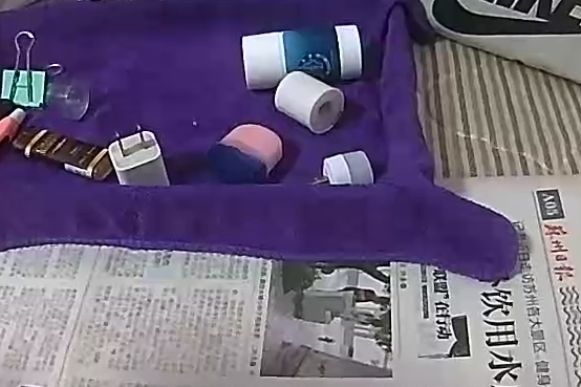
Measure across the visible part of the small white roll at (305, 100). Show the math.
Physical size ≈ 4.1 cm
Edge pixels: (278, 87), (339, 117)
Size in pixels = √((339 − 278)² + (117 − 87)²) = 68 px
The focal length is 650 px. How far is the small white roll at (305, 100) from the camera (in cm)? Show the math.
Depth = focal length × physical size / size in pixels = 650 × 4.1 / 68 = 39.2 cm
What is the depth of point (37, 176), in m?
0.37
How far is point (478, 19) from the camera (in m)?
0.42
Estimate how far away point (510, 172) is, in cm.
37.0
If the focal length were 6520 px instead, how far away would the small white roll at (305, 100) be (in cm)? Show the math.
Depth = focal length × physical size / size in pixels = 6520 × 4.1 / 68 = 393.1 cm
